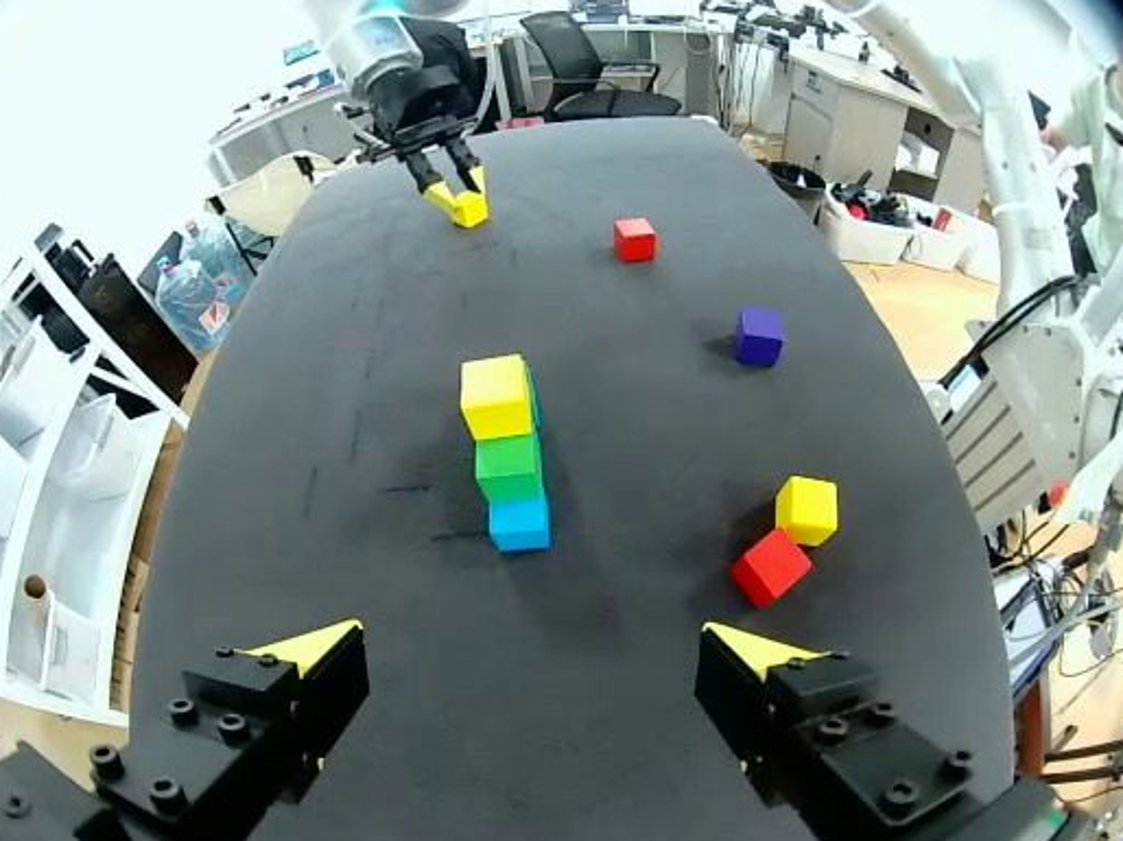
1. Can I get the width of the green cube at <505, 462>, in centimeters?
Roughly 3.2 cm.
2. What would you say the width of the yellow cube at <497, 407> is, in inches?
Roughly 1.3 in.
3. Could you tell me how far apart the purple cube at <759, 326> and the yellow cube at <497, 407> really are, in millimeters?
Roughly 209 mm.
